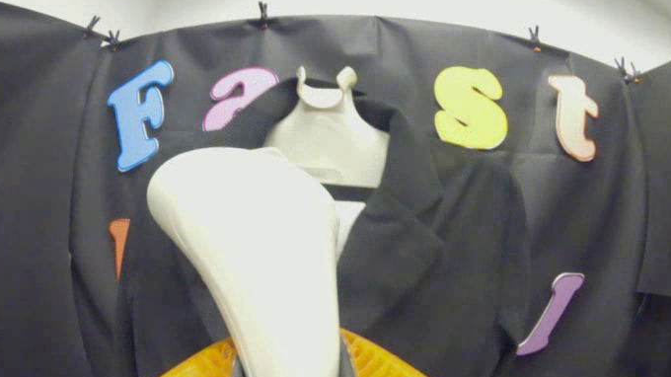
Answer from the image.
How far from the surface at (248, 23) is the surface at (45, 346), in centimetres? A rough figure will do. 123 centimeters
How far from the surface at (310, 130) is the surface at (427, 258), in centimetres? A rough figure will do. 17 centimeters
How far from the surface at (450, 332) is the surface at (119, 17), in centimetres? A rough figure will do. 180 centimeters
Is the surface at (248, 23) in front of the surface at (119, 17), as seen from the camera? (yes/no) yes
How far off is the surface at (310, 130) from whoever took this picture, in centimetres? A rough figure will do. 30 centimeters
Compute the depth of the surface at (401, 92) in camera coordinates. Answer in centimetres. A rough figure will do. 73 centimeters
